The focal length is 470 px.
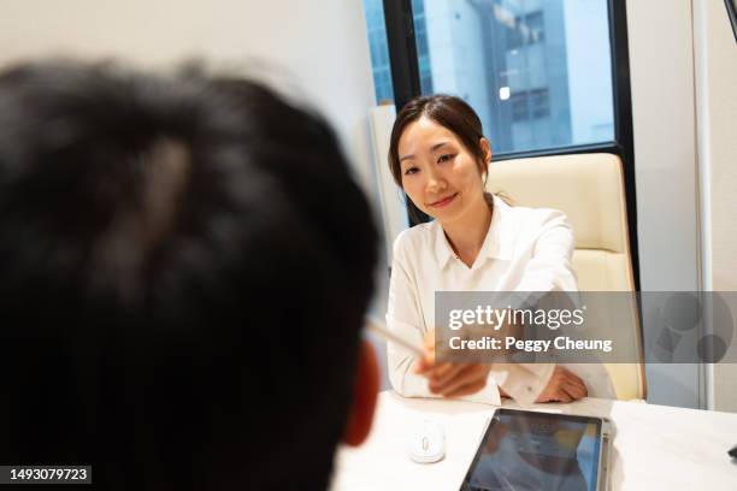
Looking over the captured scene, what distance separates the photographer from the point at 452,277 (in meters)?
1.43

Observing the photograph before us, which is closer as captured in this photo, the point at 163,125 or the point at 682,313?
the point at 163,125

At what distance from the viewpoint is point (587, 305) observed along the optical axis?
1379mm

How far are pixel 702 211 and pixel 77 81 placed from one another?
6.50 ft

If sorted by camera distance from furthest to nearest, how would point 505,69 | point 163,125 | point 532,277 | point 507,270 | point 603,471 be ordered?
1. point 505,69
2. point 507,270
3. point 532,277
4. point 603,471
5. point 163,125

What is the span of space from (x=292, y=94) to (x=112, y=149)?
120 mm

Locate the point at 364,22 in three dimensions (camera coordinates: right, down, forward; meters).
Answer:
(-0.02, -1.14, 2.42)

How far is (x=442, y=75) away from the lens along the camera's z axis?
2.40 meters

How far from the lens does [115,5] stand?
1.32m

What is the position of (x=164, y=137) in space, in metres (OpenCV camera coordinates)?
(-0.10, -0.05, 0.23)

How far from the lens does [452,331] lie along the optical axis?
90cm

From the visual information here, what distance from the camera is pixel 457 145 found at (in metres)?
1.34

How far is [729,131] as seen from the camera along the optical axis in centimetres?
135

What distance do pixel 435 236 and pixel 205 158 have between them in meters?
1.31

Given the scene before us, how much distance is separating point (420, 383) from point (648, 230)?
134 centimetres

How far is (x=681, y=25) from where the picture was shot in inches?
66.3

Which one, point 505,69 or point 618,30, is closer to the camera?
point 618,30

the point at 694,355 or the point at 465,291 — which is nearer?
the point at 465,291

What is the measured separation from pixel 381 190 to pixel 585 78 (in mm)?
1010

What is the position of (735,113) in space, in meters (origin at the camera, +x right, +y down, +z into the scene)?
(1.03, -0.37, 1.33)

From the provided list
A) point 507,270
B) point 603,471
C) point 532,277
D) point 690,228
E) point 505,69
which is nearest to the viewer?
point 603,471

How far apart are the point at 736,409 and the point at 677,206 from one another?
2.42 ft

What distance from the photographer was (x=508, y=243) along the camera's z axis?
1364mm
